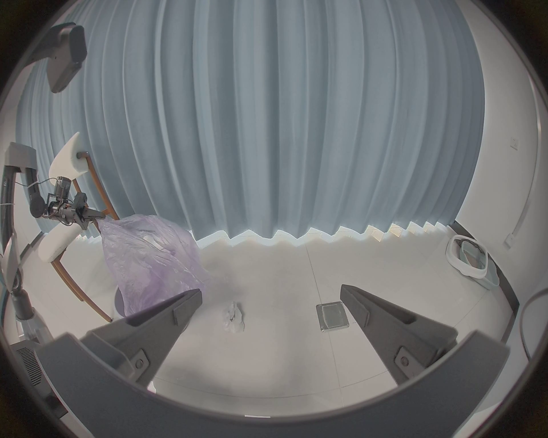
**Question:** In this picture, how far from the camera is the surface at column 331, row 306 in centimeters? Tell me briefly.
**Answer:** Measured from the camera, the surface at column 331, row 306 is 50.8 cm away.

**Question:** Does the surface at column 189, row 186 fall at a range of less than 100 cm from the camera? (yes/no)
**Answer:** Yes

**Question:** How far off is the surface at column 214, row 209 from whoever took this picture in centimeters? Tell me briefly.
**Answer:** Along the camera's viewing axis, the surface at column 214, row 209 is 78.7 cm out.

